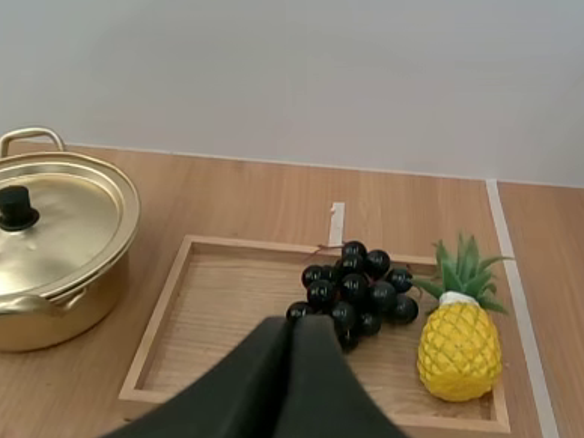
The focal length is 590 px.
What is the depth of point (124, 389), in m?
0.39
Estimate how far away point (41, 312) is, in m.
0.37
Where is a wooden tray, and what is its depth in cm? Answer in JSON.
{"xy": [226, 285], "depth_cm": 48.4}
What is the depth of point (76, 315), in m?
0.42
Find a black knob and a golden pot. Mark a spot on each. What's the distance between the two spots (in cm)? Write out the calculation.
Black knob: at (12, 200), depth ≈ 41.0 cm
Golden pot: at (8, 247), depth ≈ 40.7 cm
Gap across the image ≈ 3.3 cm
Depth gap = 41.0 - 40.7 = 0.3 cm
Distance = √(gap across the image² + depth gap²) = √(3.3² + 0.3²) = 3.3 cm
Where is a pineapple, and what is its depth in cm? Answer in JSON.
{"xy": [459, 352], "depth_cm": 38.3}
